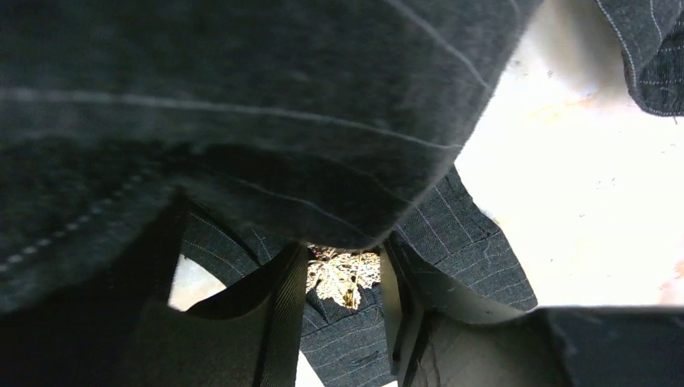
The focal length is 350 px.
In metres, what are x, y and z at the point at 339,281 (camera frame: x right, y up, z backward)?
(-0.004, -0.039, -0.153)

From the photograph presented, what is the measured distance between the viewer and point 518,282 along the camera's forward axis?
16.6 cm

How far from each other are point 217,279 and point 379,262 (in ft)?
0.237

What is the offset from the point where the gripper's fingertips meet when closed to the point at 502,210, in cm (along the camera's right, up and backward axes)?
(6.9, 1.2, -0.5)

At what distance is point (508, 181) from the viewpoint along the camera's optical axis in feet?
0.491

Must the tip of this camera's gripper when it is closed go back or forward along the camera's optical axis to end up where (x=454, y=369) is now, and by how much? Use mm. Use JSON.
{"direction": "back", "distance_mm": 95}

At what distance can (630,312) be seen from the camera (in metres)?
0.033

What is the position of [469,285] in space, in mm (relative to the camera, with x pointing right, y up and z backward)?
(58, -44, -165)

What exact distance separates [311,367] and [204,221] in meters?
0.091

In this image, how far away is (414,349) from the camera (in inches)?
2.77

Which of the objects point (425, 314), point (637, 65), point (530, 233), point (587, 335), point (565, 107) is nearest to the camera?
point (587, 335)

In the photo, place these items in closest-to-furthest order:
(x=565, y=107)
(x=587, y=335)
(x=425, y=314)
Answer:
(x=587, y=335) → (x=425, y=314) → (x=565, y=107)

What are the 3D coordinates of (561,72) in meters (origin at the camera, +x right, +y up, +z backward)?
(0.083, 0.047, -0.133)

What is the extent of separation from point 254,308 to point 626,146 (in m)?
0.165

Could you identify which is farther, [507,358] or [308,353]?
[308,353]

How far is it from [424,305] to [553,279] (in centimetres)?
13.5

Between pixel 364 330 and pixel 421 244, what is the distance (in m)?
0.051

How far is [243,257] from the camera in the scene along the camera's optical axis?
0.484 feet

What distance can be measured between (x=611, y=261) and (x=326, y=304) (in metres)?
0.143

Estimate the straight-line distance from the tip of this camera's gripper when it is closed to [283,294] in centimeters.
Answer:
7.0

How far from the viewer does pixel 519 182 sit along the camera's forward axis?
5.92 inches

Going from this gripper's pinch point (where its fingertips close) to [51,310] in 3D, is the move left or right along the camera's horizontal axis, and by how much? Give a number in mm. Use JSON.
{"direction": "left", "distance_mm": 29}

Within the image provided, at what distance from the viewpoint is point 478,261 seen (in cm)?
15.9

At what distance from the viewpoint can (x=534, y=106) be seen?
0.452 ft

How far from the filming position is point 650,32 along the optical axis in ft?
0.346

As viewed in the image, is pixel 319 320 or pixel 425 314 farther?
pixel 319 320

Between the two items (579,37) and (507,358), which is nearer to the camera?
(507,358)
